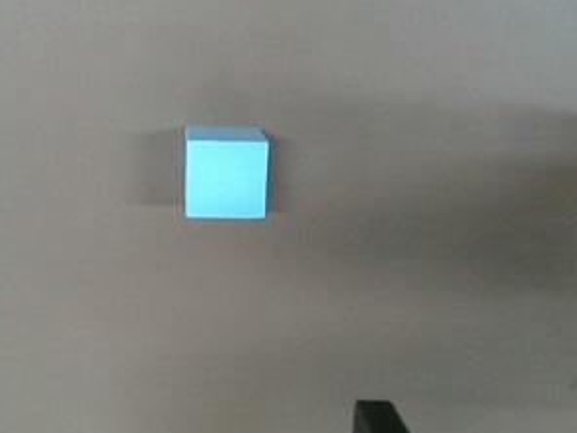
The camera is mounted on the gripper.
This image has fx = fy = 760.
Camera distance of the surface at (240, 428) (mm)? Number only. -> 693
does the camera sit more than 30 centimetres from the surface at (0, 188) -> yes
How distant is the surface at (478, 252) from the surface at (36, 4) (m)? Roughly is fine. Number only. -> 0.42
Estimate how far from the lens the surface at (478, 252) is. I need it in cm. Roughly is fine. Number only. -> 68
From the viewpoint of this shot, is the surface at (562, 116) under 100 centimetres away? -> yes
